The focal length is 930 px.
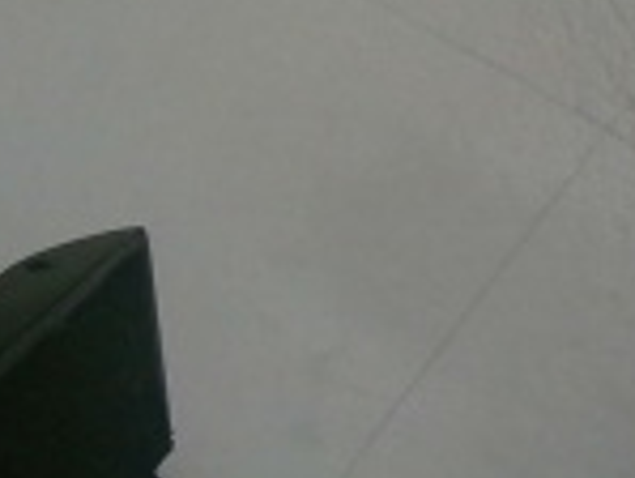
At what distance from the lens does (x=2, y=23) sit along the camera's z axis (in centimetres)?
26.1

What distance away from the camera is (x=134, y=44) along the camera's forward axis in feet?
0.795

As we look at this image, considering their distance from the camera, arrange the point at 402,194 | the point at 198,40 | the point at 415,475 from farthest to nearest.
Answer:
the point at 198,40 → the point at 402,194 → the point at 415,475

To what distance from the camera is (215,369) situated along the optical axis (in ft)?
0.650

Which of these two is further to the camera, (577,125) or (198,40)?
(198,40)

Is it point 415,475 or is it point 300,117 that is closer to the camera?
point 415,475

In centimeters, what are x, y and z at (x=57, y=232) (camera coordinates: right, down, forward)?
(-5.7, -0.2, 22.7)

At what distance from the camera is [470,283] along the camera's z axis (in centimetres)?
18.4

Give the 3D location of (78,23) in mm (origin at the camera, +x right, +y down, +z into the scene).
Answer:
(-59, -55, 252)

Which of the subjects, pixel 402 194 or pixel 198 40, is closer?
pixel 402 194

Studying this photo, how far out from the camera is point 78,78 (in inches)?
9.60

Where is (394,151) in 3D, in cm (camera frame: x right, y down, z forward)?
(1.7, -1.9, 20.3)

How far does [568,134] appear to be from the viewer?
189 millimetres

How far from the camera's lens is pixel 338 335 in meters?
0.191

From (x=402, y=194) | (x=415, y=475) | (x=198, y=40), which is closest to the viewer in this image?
(x=415, y=475)

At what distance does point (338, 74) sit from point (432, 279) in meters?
0.057

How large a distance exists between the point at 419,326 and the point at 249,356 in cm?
3.6

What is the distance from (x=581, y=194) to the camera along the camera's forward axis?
183 millimetres

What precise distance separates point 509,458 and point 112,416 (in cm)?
9.9

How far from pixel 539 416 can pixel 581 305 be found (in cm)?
2.3

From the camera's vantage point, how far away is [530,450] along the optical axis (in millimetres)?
168

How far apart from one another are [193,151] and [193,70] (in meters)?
0.023

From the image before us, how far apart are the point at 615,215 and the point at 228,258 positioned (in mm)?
83
